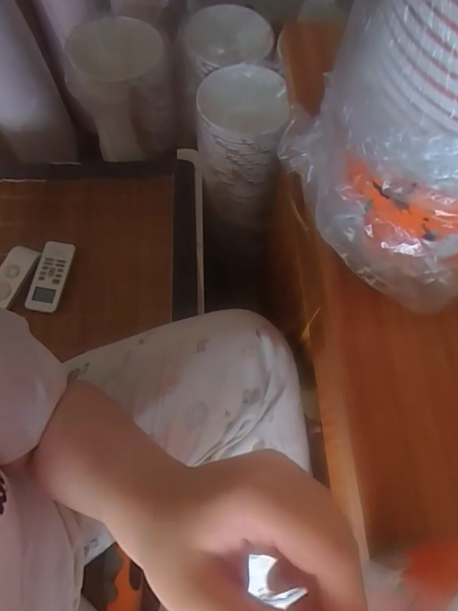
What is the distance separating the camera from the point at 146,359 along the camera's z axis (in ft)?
1.531

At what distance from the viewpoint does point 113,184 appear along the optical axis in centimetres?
78.0

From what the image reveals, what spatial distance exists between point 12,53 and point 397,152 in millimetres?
1085

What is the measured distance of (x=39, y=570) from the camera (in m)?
0.364

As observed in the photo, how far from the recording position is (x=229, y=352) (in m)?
0.448

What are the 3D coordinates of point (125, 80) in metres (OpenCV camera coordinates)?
(-0.190, -0.414, 0.722)

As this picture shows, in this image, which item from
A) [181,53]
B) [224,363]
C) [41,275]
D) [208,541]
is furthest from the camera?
[181,53]

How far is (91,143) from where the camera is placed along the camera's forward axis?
1.105m

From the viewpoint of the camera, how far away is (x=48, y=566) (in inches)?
14.80

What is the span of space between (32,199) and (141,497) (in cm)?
73.0

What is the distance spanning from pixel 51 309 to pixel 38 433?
398mm

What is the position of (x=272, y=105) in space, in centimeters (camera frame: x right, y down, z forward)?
(7.3, -33.9, 66.6)

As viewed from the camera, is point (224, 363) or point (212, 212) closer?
point (224, 363)

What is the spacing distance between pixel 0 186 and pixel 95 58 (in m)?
0.310

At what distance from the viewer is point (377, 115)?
20.9 centimetres

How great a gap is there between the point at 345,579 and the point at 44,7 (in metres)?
1.274

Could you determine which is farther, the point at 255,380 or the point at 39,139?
the point at 39,139

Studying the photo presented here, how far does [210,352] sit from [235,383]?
4.5 cm

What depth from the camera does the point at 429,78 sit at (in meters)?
0.184

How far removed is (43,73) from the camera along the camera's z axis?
1021 mm

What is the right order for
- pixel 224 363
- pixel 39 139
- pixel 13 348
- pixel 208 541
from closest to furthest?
pixel 208 541 → pixel 13 348 → pixel 224 363 → pixel 39 139

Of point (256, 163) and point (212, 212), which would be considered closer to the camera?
point (256, 163)

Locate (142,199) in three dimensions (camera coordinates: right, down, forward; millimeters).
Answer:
(-165, -204, 753)
